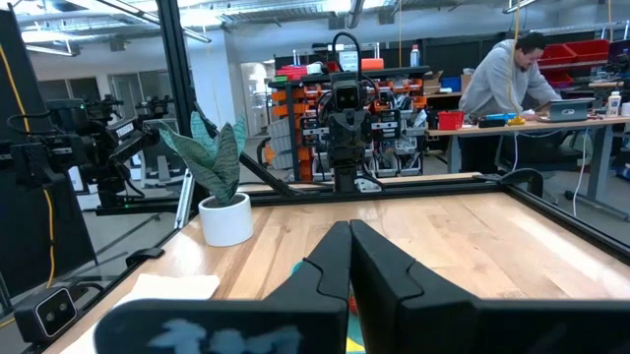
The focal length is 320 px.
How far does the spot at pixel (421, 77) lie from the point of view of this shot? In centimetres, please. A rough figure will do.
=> Looks like 230cm.
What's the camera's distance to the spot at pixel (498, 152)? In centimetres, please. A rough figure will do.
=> About 267cm.
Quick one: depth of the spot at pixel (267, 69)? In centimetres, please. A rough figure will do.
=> Depth: 500cm.
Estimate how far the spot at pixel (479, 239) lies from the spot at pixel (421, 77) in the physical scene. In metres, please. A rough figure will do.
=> It comes to 2.02m.
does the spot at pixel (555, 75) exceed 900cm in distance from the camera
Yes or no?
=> No.
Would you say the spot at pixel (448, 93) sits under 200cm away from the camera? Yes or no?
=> No.
